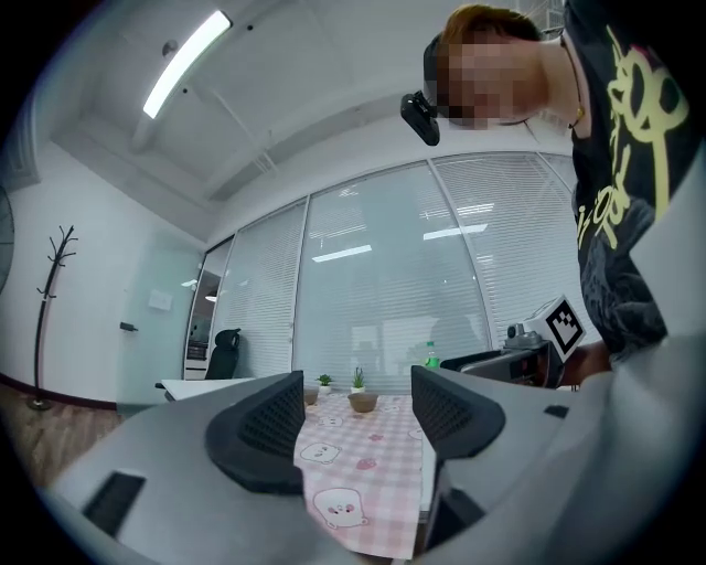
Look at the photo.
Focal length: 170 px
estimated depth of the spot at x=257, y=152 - 1.743 m.
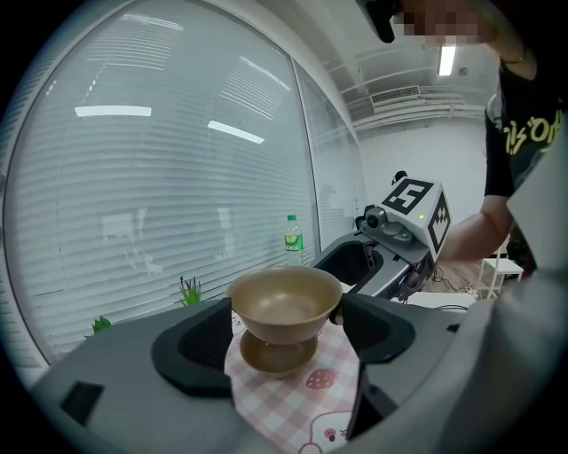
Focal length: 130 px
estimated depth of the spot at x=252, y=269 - 0.432 m.
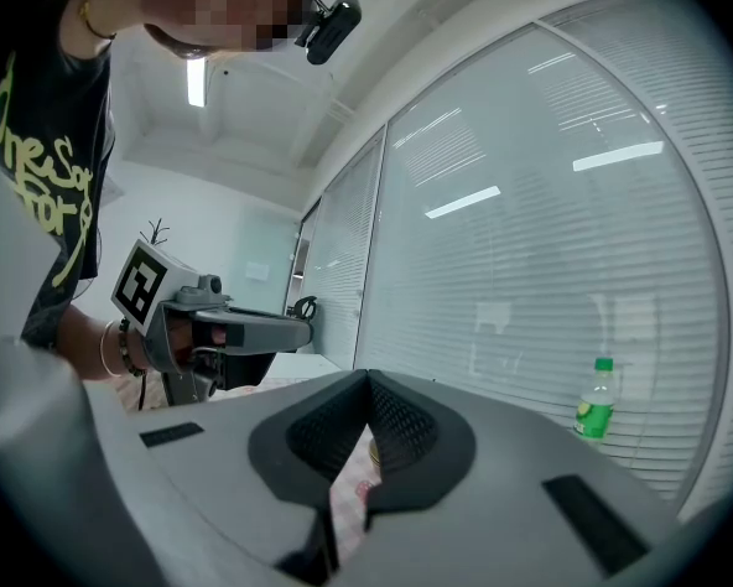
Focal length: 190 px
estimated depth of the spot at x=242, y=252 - 2.195 m.
